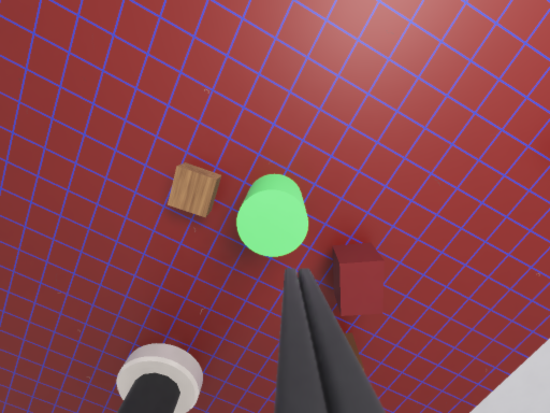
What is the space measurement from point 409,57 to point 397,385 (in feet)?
1.098

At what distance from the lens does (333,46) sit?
203 mm

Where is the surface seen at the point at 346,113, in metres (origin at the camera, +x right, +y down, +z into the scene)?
(0.058, -0.076, 0.217)

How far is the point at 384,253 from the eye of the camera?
254mm

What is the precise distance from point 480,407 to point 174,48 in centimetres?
176.3

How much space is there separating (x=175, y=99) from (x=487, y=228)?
296 millimetres

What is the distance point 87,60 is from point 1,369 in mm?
365

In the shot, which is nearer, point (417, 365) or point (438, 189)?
point (438, 189)

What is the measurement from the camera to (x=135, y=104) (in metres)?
0.219

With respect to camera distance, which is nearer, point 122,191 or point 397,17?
point 397,17

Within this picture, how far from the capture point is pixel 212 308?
27.8 cm

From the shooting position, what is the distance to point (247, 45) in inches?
8.02

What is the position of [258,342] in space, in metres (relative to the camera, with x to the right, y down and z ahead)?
(-0.018, 0.148, 0.290)

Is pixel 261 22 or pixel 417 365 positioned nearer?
pixel 261 22

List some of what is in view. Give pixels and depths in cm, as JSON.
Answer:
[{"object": "cylinder", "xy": [273, 216], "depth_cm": 18.5}, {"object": "block", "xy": [193, 189], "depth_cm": 21.9}]

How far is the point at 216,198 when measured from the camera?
24.1 centimetres

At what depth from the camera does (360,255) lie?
0.753ft

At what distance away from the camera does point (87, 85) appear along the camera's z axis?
0.707ft
